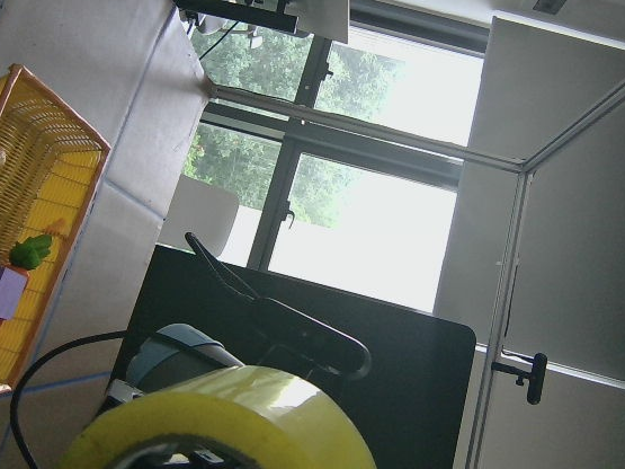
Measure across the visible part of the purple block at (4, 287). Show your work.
True span ≈ 6.5 cm
Opposite edges: (4, 267), (4, 318)
Apparent span = 318 - 267 = 51 px
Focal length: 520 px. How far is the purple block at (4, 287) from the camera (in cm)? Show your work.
Depth = focal length * true span / apparent span = 520 * 6.5 / 51 = 66.3 cm
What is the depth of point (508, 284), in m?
1.42
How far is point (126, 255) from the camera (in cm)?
121.2
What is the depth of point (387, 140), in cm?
152.2
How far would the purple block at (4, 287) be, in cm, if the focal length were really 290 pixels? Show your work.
Depth = focal length * true span / apparent span = 290 * 6.5 / 51 = 37.0 cm
